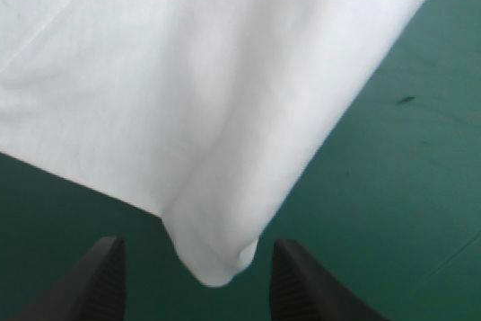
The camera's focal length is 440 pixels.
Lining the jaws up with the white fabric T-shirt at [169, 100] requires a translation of 1.0 centimeters left and 3.5 centimeters up.
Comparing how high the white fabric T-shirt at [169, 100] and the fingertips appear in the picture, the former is higher.
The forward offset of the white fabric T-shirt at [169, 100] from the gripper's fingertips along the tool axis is 5.1 centimeters.
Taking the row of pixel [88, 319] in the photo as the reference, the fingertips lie above it.
